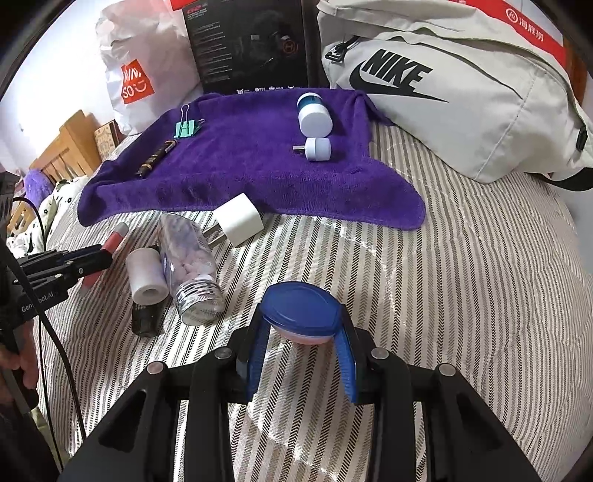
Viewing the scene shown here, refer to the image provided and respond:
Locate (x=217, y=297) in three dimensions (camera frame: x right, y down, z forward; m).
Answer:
(-0.050, 0.027, 0.127)

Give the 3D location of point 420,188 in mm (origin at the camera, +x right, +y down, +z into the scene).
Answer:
(113, -61, 190)

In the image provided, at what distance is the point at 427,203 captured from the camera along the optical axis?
179 millimetres

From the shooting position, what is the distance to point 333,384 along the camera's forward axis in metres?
0.113

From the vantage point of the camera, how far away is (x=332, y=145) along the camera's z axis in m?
0.223

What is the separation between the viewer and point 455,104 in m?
0.149

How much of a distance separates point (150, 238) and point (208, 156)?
119 mm

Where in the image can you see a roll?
(145, 278)

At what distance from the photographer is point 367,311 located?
135 millimetres

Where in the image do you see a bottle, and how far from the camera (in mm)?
(191, 265), 130 mm

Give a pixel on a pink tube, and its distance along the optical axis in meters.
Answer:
[111, 243], 0.165 meters

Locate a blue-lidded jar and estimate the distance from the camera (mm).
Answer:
(301, 309), 93 mm

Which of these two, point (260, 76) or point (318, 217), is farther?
point (260, 76)

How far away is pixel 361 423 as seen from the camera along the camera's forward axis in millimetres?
98

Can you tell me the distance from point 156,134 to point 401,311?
0.410 meters

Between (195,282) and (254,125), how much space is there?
0.236 metres

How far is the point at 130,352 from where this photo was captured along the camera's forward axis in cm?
12.6

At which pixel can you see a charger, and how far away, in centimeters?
[237,219], 15.4 centimeters

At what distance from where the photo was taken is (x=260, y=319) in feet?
0.318

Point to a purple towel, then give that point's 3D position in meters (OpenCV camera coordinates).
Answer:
(252,174), at (-0.036, -0.057, 0.158)

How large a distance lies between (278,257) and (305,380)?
0.085 metres

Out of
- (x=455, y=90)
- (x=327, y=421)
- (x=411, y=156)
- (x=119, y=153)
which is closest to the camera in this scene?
(x=327, y=421)
